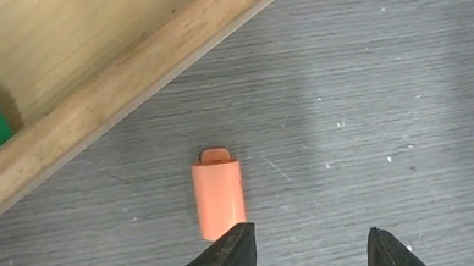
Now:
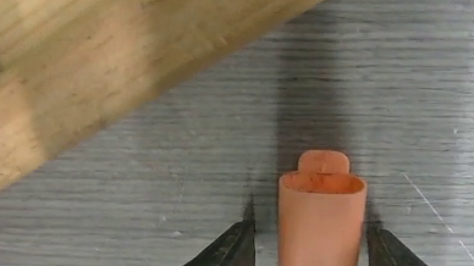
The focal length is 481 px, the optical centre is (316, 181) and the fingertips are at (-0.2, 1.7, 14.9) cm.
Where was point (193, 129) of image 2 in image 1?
[139, 150]
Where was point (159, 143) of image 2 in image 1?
[119, 161]
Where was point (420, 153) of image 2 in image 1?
[268, 141]
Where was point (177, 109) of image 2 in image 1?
[128, 139]
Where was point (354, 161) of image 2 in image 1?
[232, 153]
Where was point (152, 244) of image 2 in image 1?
[119, 230]
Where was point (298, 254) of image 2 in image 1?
[208, 212]
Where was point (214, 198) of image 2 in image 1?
[156, 190]
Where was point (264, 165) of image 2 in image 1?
[182, 164]
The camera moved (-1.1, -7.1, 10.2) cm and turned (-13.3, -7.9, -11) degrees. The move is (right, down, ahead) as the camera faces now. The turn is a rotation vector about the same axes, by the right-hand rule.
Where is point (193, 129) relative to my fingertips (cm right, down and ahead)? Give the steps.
Match in image 1: (139, 150)
Lens distortion: small
Without the rotation = (139, 150) rotated by (13.3, 7.9, 11) degrees = (224, 10)
Shift in y = 10 − 129 = -119 px
Pixels from centre = 10 − 181 = -171 px
Depth = (focal length × move down − pixels from centre × move ahead) ÷ shift = (481 × (-7.1) − (-171) × 10.2) ÷ (-119) = (-3415.1 − (-1744.2)) ÷ (-119) = -1670.9 ÷ (-119) = 14.0 cm
Right of the camera = (x − centre x) × depth ÷ focal length = (193 − 316) × 14.0 ÷ 481 = -3.6 cm
Down from the camera = (y − centre y) × depth ÷ focal length = (129 − 181) × 14.0 ÷ 481 = -1.5 cm
Offset = (right, down, depth) − fingertips = (-3.6, -1.5, 14.0) − (-0.2, 1.7, 14.9) = (-3.4, -3.2, -0.9) cm
Between the fingers? no
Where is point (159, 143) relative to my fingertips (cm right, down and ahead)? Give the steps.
Match in image 1: (119, 161)
Lens distortion: small
Without the rotation = (119, 161) rotated by (13.3, 7.9, 11) degrees = (204, 18)
Shift in y = 18 − 143 = -125 px
Pixels from centre = 18 − 181 = -163 px
Depth = (focal length × move down − pixels from centre × move ahead) ÷ shift = (481 × (-7.1) − (-163) × 10.2) ÷ (-125) = (-3415.1 − (-1662.6)) ÷ (-125) = -1752.5 ÷ (-125) = 14.0 cm
Right of the camera = (x − centre x) × depth ÷ focal length = (159 − 316) × 14.0 ÷ 481 = -4.6 cm
Down from the camera = (y − centre y) × depth ÷ focal length = (143 − 181) × 14.0 ÷ 481 = -1.1 cm
Offset = (right, down, depth) − fingertips = (-4.6, -1.1, 14.0) − (-0.2, 1.7, 14.9) = (-4.4, -2.8, -0.9) cm
Between the fingers? no
